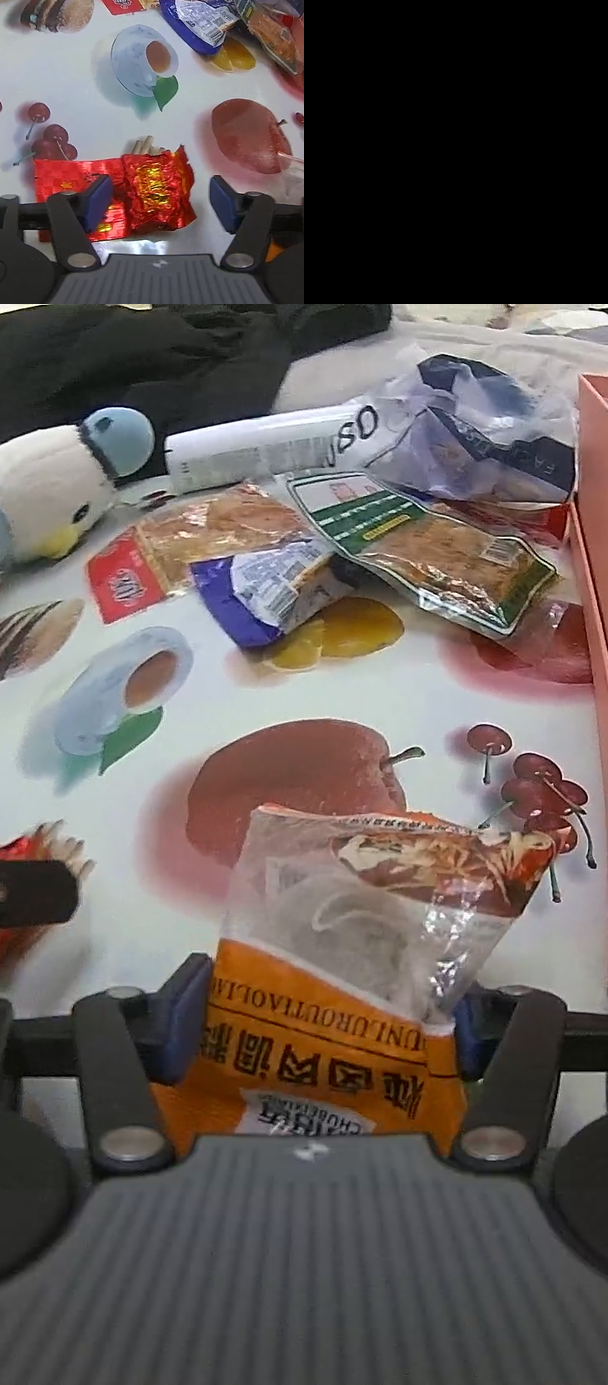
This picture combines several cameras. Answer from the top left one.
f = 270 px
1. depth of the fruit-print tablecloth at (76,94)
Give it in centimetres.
20.7 cm
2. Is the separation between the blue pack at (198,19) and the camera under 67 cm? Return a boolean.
true
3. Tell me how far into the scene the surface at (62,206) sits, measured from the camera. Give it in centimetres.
9.1 cm
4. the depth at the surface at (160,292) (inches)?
2.1 in
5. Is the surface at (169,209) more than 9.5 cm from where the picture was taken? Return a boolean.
true
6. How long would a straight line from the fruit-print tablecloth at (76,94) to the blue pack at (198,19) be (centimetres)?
18.1 cm
